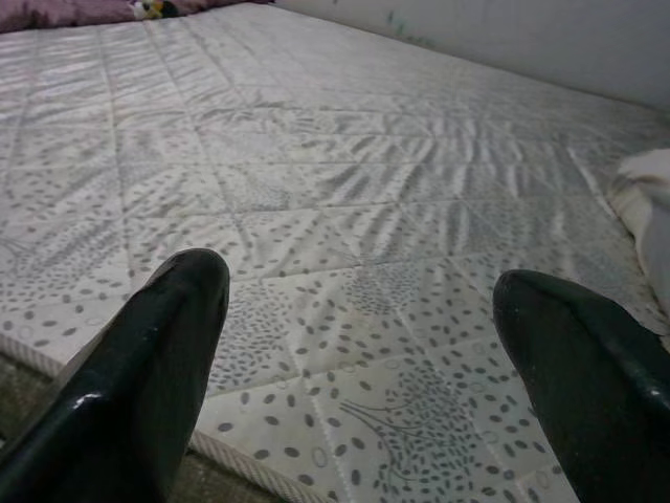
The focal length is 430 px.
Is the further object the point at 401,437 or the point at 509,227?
the point at 509,227

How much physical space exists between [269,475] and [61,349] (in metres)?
0.154

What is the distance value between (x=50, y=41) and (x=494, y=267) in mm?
803

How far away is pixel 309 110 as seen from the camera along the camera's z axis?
686 millimetres

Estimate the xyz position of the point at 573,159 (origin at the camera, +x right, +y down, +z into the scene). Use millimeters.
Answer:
(412, -155, 740)

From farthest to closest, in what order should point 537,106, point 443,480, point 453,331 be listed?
point 537,106 → point 453,331 → point 443,480

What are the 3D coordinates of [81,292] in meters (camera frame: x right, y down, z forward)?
(-0.185, 0.032, 0.304)

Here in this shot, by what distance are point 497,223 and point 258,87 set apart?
1.528 feet

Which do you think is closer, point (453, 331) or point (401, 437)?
point (401, 437)

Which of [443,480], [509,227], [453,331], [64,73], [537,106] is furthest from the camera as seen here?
[537,106]

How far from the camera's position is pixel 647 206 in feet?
1.661

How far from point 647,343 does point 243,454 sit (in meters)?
0.223

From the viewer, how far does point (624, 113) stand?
1.066m

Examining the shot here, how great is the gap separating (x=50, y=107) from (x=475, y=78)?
94.7 centimetres

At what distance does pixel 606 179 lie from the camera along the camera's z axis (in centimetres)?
69.5

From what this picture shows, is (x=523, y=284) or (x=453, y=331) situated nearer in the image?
(x=523, y=284)

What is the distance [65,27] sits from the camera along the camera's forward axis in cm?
80.4

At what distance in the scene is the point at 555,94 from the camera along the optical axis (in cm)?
110.6

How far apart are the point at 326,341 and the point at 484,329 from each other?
0.138 metres

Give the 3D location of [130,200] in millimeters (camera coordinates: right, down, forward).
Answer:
(-198, -45, 404)

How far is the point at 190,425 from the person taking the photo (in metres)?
0.081

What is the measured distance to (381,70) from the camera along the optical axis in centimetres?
97.2

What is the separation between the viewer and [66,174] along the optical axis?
0.420 metres
